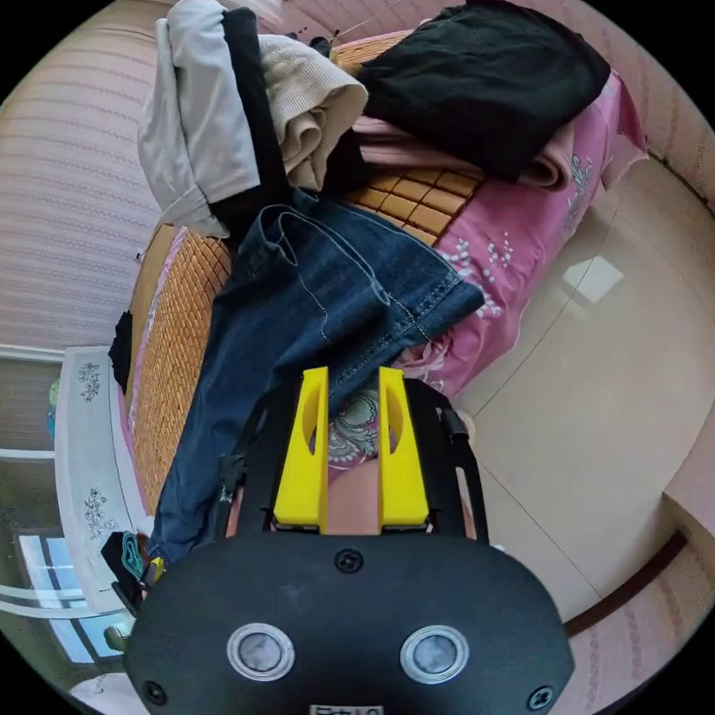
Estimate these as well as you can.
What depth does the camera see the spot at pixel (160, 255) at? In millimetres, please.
Roughly 956 mm

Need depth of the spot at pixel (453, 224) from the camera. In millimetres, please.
Roughly 209 mm

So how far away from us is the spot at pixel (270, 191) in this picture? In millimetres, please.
Roughly 229 mm

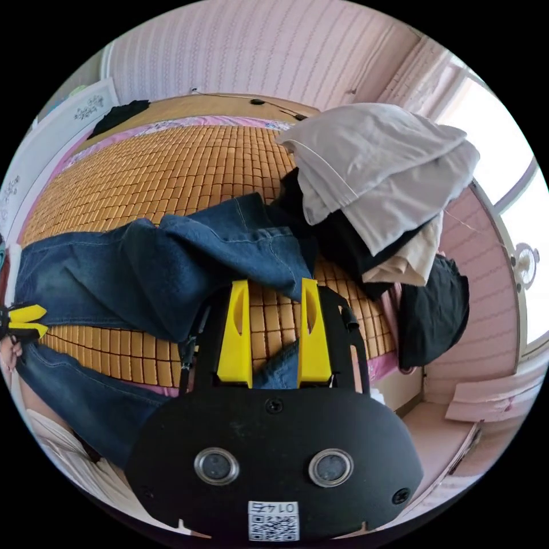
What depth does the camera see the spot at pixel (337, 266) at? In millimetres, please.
Roughly 324 mm

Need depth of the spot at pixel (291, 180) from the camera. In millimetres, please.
Roughly 281 mm

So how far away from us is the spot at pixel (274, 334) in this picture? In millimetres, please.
Roughly 254 mm

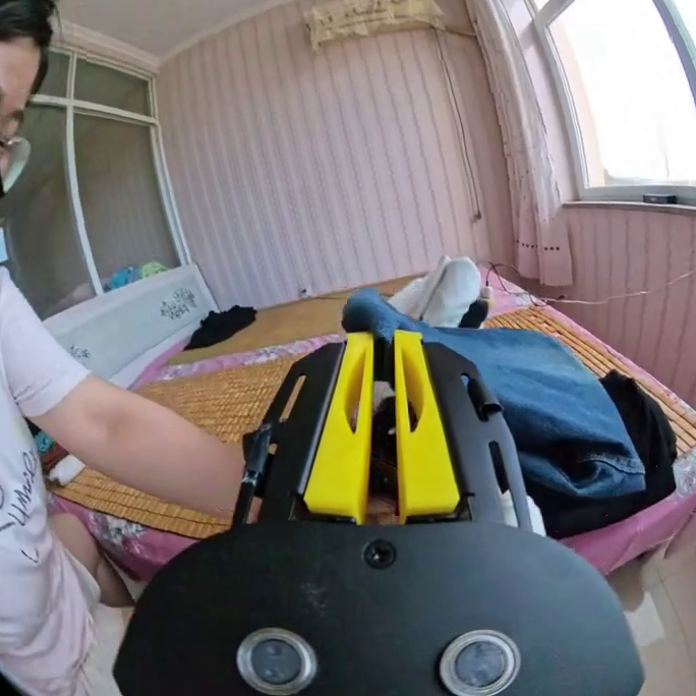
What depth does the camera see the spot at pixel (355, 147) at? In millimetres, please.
Roughly 1840 mm

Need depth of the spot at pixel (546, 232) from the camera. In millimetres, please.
Roughly 1539 mm

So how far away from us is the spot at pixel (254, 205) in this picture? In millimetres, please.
Roughly 2132 mm

